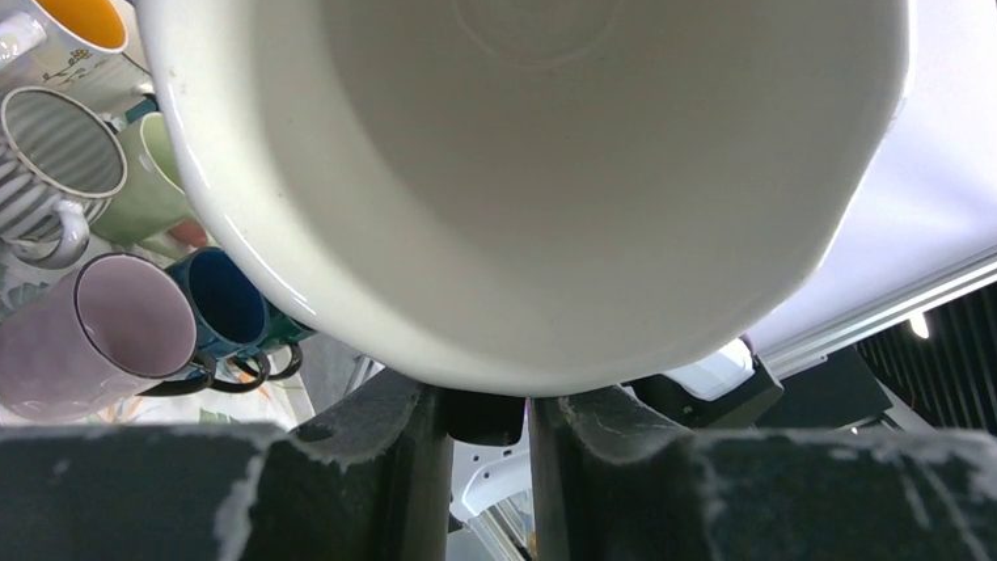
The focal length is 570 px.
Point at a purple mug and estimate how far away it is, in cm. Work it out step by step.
Location: (89, 345)
Edge pixels: (59, 282), (117, 399)
Apparent size = sqrt((117 - 59)^2 + (399 - 282)^2) = 131 px
True size ≈ 8.0 cm
Depth = focal length * true size / apparent size = 570 * 8.0 / 131 = 34.8 cm
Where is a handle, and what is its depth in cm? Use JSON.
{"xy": [16, 36], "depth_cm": 35.0}
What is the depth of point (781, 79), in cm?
9.1
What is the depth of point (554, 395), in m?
0.091
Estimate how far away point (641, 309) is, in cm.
9.4
